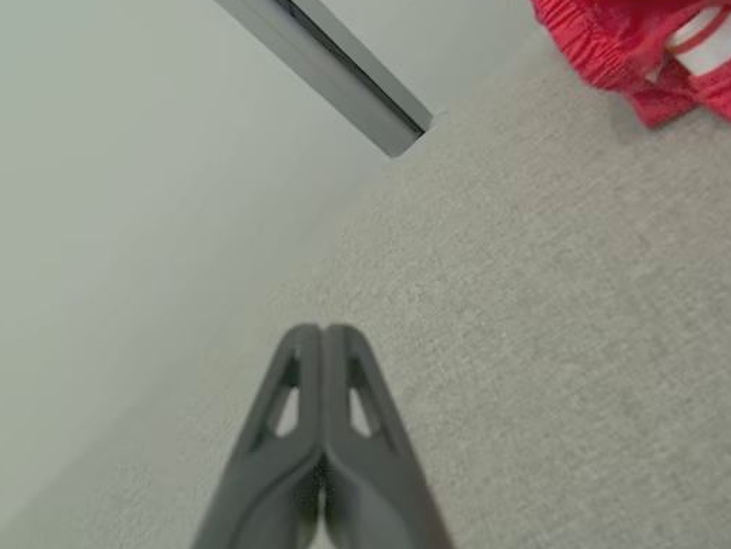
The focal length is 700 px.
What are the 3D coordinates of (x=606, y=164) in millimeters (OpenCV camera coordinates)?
(93, -43, 277)

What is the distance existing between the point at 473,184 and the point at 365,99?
402 millimetres

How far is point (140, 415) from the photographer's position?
0.512m

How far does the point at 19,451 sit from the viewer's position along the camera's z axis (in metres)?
0.999

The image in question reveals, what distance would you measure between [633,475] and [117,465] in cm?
38.7

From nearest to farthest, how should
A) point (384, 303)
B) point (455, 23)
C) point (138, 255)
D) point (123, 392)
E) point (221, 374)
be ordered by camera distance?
1. point (384, 303)
2. point (221, 374)
3. point (455, 23)
4. point (138, 255)
5. point (123, 392)

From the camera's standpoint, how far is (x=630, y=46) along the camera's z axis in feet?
0.793

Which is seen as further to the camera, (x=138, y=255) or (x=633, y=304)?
(x=138, y=255)

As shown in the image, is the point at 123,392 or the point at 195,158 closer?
the point at 195,158

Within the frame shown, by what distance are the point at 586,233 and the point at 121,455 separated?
369 millimetres

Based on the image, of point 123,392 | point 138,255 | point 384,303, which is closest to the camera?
point 384,303

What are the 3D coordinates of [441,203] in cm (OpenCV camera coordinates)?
(3.8, -3.7, 35.8)

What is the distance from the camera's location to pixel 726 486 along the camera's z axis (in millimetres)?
173

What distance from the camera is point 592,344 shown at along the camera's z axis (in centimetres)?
22.7

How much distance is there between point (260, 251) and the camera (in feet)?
2.664

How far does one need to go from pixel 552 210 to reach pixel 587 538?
13.5cm

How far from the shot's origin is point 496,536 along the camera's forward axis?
21.0cm

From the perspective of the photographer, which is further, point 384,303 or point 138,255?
point 138,255

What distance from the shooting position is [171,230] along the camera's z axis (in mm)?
790

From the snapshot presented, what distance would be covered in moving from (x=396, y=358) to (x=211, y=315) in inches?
23.68

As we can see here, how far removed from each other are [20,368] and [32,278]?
157 mm

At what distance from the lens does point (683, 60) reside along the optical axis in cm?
23.9

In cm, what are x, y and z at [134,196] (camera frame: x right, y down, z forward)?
(-25.7, -8.8, 76.1)
